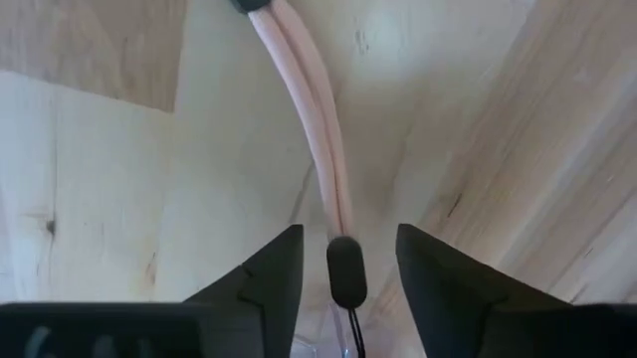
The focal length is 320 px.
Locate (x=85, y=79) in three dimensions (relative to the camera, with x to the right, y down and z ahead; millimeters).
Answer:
(-63, -27, 86)

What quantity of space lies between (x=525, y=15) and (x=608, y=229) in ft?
0.33

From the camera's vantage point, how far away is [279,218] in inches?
4.44

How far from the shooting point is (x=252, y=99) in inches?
3.65

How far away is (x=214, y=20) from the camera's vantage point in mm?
82

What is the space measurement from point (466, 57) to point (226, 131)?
2.89 inches

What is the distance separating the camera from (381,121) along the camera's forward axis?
0.10 meters

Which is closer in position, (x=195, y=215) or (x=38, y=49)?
(x=38, y=49)

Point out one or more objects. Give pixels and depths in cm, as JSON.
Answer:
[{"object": "pink strap", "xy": [311, 118], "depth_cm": 9.4}, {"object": "black slider", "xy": [346, 270], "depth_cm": 10.3}]

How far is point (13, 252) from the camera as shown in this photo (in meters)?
0.11

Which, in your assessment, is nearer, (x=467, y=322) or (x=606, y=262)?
(x=467, y=322)

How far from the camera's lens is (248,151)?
0.10m

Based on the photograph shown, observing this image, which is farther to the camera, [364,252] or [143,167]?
[364,252]

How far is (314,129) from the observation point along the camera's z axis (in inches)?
3.76

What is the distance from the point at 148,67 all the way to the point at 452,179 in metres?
0.10

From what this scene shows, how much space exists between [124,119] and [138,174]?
0.69 inches

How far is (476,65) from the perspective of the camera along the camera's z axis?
9.4cm

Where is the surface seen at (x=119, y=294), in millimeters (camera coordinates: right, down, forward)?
(-76, 43, 122)
